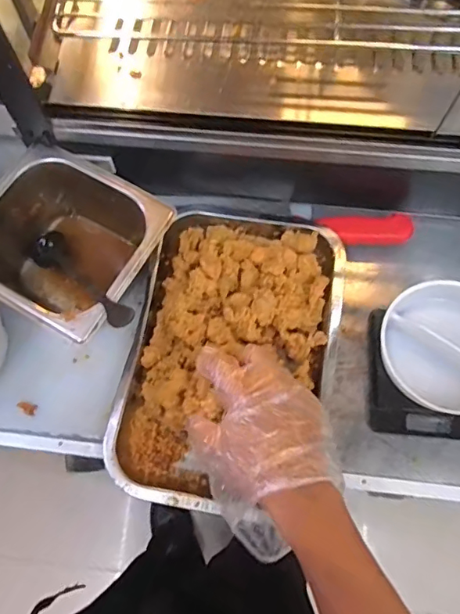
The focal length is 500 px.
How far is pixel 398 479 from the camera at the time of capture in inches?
19.26

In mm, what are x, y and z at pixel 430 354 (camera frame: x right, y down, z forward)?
(199, 47, 519)

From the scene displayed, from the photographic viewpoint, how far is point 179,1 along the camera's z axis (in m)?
0.55

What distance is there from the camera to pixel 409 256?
566 millimetres

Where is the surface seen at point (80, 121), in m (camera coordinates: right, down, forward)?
(-0.148, -0.184, 0.483)

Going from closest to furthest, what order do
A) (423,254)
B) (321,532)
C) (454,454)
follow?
(321,532), (454,454), (423,254)

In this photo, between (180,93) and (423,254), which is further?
(423,254)

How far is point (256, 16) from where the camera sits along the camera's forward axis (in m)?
0.54

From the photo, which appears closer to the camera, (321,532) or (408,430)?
(321,532)

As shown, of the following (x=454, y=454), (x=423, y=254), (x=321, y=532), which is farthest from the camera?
(x=423, y=254)

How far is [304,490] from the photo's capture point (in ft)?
1.22

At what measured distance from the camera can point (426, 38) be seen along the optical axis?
0.53 m

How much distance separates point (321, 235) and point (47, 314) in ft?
0.96

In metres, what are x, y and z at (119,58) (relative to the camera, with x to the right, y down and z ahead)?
(-0.117, -0.264, 0.516)

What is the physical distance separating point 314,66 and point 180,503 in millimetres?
447

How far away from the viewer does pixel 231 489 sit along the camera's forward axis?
379 millimetres

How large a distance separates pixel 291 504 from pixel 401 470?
0.555ft

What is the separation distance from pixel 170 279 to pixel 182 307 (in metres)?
0.04

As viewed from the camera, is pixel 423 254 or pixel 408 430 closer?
pixel 408 430

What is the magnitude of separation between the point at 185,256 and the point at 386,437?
273mm

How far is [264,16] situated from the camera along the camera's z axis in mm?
535

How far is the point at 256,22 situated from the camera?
53.2 cm

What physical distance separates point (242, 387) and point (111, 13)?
0.44 meters
